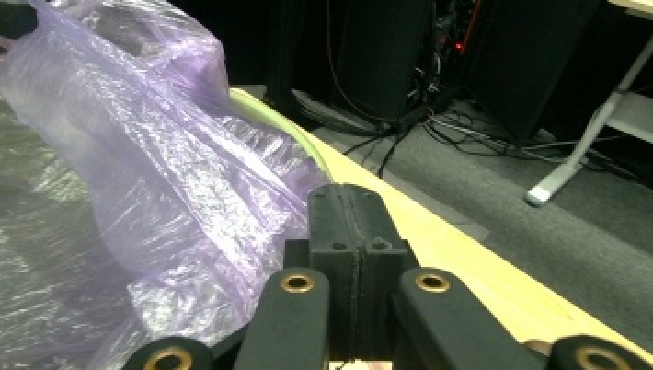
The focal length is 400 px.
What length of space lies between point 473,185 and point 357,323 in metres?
1.646

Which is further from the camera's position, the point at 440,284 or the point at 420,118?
the point at 420,118

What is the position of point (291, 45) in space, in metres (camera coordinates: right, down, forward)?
(-0.137, -0.541, 1.544)

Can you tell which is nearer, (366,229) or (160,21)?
(366,229)

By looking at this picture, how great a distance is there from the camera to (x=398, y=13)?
1441 mm

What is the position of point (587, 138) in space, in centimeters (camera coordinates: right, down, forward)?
(105.6, -18.6, 166.6)

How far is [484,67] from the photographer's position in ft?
6.174

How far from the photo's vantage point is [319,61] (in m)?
1.613

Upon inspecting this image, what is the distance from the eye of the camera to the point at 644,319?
4.026ft

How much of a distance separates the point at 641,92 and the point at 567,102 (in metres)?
0.238

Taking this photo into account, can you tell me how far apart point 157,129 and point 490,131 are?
6.470 feet

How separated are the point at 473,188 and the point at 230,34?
3.631 feet

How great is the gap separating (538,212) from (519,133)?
1.098 feet

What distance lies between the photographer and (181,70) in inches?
8.08

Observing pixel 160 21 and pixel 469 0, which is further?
pixel 469 0

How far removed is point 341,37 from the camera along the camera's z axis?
155.4 centimetres

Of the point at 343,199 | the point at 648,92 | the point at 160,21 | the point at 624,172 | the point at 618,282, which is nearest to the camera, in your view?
the point at 343,199

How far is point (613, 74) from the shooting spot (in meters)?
1.577

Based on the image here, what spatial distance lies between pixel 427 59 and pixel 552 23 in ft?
1.558

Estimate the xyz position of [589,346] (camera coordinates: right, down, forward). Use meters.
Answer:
(0.036, 0.022, 0.056)

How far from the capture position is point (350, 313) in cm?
7.9

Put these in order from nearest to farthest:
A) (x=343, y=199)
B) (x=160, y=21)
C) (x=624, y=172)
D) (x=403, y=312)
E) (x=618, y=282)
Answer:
(x=403, y=312) → (x=343, y=199) → (x=160, y=21) → (x=618, y=282) → (x=624, y=172)

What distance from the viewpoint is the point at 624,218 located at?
1580mm
